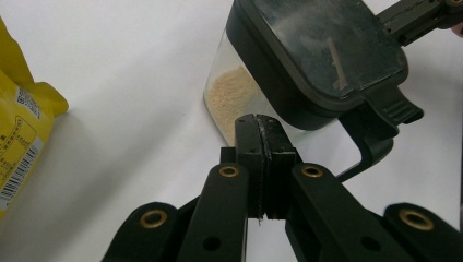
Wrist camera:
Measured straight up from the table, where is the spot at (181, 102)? 0.000 meters
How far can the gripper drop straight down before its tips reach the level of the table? 0.055 meters
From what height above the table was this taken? 0.151 meters
